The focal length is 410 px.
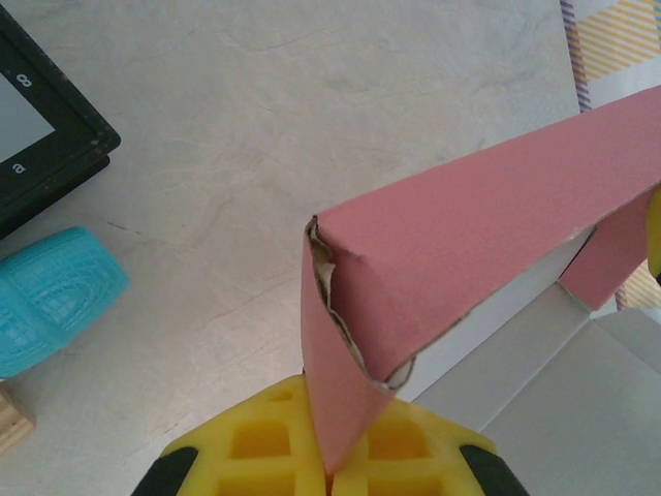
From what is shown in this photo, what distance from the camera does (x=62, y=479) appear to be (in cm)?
19.5

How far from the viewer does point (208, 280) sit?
0.796ft

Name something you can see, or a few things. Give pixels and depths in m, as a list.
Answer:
- ribbed teal bar (52,295): 0.162 m
- marbled table (259,93): 0.271 m
- black-framed checkered board (46,155): 0.166 m
- paper box (485,238): 0.063 m

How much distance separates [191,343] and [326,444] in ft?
0.628

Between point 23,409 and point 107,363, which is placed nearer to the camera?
point 23,409

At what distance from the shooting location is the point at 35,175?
163 mm

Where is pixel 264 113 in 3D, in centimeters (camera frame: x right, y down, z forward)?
(-4.0, -9.1, 27.2)

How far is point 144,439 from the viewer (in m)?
0.217

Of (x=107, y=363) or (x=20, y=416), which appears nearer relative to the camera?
(x=20, y=416)

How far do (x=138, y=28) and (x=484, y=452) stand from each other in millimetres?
264

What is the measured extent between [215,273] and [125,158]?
0.081 meters

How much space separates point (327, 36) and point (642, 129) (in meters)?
0.260

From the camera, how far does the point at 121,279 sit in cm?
18.3

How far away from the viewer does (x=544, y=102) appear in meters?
0.493

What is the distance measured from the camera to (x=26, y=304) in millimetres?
156

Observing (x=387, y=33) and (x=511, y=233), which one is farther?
(x=387, y=33)

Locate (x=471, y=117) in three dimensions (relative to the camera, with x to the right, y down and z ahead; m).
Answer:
(0.147, -0.132, 0.404)

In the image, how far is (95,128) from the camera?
0.175 metres
